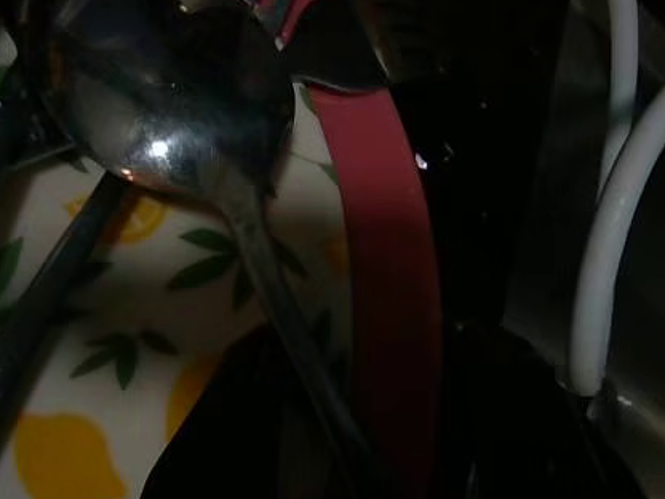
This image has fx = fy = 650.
### The point at 90,83 is how far from the camera?
A: 4 inches
B: 7 inches
A

### How far is the point at 55,432 from me, looking through this camera?
A: 8 inches
B: 4 inches
B

### Could you estimate how far the point at 664,424 is from the camera?
A: 19 inches
B: 9 inches
A

### The point at 55,432 from the point at 87,139, distance?
A: 2 inches
B: 3 inches
C: 5 inches
D: 1 inch
A

### camera to the point at 411,445 distance pls
A: 5 inches
B: 3 inches
A

### the camera and the point at 3,176 less than 2 inches apart?
A: No
B: Yes
A

